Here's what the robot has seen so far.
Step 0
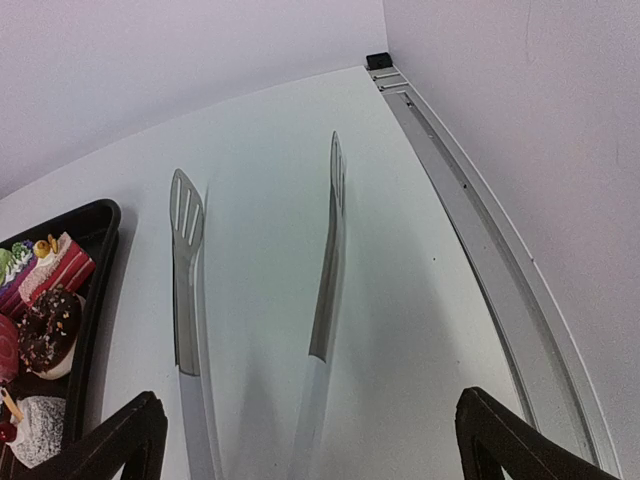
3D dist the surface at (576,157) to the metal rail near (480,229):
3.2 inches.
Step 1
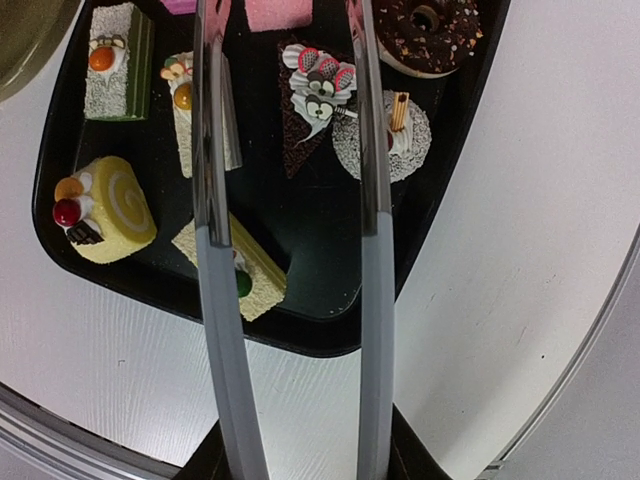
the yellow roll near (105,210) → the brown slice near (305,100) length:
4.5 inches.
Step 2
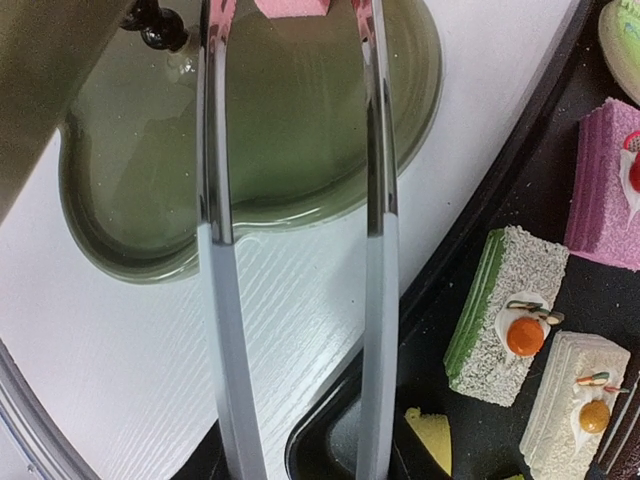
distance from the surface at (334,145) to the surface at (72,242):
7.9 inches.
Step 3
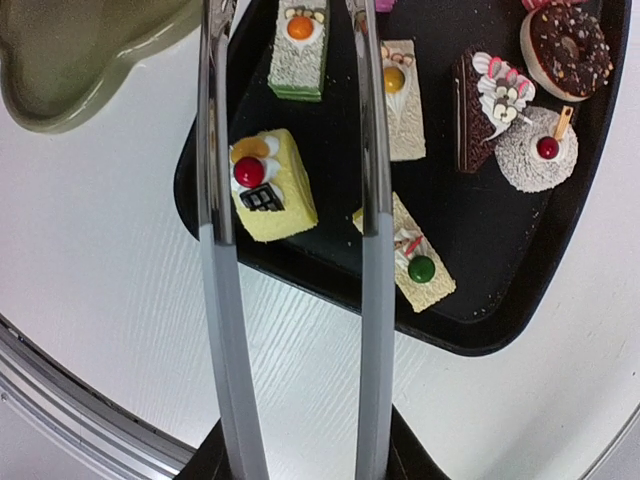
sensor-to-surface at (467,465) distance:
9.4 inches.
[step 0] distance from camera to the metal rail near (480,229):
7.9 inches.
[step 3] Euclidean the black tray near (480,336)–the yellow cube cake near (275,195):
6.3 inches.
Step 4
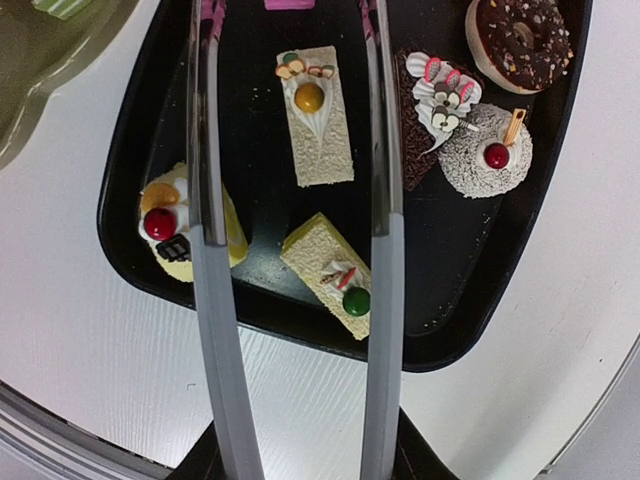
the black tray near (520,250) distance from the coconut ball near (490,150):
2.6 inches.
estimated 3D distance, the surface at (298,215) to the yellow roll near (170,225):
3.1 inches.
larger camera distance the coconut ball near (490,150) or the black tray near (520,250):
The black tray.
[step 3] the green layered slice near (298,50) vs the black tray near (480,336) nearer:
The green layered slice.
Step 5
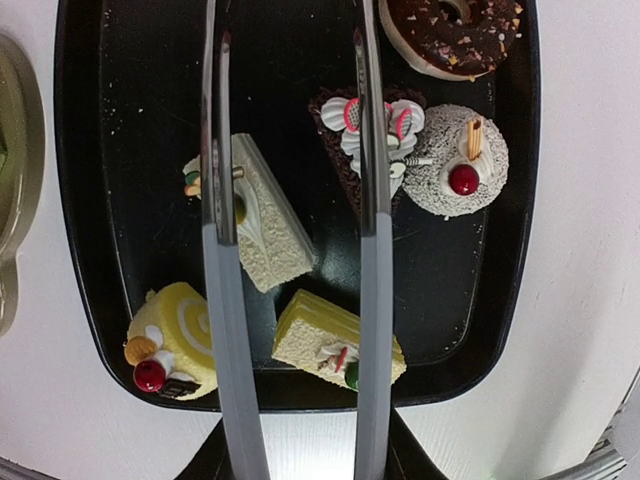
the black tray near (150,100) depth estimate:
6.0 inches.
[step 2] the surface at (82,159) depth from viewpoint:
7.8 inches.
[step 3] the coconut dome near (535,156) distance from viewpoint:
6.4 inches.
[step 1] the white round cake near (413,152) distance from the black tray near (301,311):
4.9 inches.
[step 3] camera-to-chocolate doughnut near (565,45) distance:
6.4 inches.
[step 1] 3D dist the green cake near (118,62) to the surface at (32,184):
4.9 inches.
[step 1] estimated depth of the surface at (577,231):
8.9 inches.
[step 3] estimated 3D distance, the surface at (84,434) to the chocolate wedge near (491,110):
17.3 inches.
